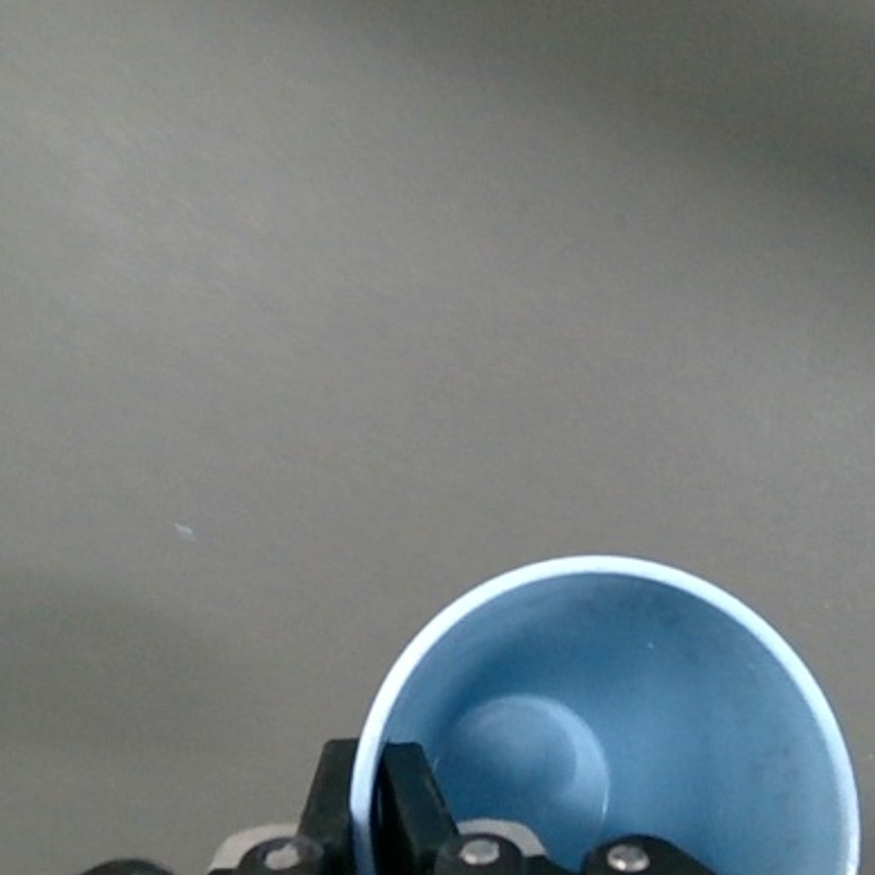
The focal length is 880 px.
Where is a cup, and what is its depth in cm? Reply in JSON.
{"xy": [657, 738], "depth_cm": 18.8}
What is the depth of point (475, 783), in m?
0.212
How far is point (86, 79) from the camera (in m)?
0.430
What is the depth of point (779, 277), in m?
0.450
